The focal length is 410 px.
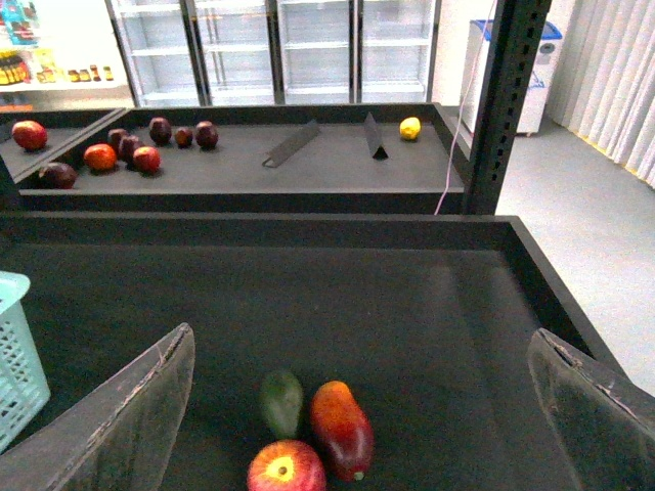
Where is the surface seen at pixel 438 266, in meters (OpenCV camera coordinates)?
(0.213, 0.031, 0.783)

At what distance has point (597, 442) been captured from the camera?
3.05 inches

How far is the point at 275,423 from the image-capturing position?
475 mm

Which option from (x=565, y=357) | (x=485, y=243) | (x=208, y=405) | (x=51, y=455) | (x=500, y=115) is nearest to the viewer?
(x=51, y=455)

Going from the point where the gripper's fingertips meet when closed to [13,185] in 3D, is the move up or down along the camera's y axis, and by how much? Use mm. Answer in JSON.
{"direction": "up", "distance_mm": 168}

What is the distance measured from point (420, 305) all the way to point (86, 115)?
60.81 inches

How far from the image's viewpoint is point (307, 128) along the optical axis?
4.634 ft

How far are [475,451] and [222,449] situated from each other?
11.76 inches

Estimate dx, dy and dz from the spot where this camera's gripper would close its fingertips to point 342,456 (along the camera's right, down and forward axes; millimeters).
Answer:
(8, 198, 333)

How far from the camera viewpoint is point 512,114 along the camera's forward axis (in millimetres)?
698

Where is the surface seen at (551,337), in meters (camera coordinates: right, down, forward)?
(0.051, 0.020, 0.092)

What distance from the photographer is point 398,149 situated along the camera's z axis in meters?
1.288

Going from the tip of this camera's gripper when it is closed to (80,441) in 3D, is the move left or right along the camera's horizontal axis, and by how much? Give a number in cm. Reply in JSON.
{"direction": "left", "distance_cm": 4.6}

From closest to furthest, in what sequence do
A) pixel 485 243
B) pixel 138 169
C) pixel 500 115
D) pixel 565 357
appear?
pixel 565 357, pixel 500 115, pixel 485 243, pixel 138 169

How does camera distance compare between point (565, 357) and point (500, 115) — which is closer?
point (565, 357)

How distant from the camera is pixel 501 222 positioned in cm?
79.4

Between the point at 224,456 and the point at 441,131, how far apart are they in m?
1.190

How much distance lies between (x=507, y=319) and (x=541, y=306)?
0.186 feet

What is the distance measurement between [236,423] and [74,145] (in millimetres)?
1117

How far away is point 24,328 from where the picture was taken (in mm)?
490

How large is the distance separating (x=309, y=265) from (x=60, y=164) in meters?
0.800

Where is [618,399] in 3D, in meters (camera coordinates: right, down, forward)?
(0.053, 0.027, 0.073)

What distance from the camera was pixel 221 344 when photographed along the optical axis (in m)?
0.623

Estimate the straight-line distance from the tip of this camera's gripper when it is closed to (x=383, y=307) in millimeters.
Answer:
600

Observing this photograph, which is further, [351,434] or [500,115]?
[500,115]

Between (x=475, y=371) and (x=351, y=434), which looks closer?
(x=351, y=434)

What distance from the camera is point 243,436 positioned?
494mm
